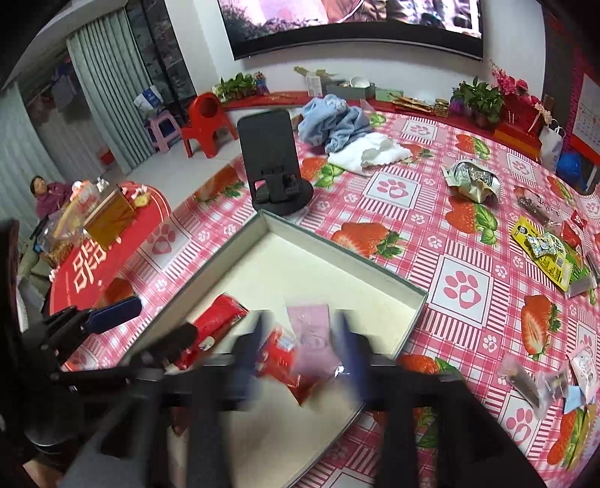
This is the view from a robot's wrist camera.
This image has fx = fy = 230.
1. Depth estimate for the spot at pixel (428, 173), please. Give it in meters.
Roughly 0.321 m.
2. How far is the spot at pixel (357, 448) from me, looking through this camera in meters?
The spot at pixel (357, 448) sits about 0.141 m away.
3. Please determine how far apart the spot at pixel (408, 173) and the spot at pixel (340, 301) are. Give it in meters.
I get 0.246 m.
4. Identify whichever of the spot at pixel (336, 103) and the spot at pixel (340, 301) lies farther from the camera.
The spot at pixel (336, 103) is further away.
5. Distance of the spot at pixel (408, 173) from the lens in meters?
That's 0.328 m.
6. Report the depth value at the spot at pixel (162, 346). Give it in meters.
The camera is 0.110 m from the spot at pixel (162, 346).
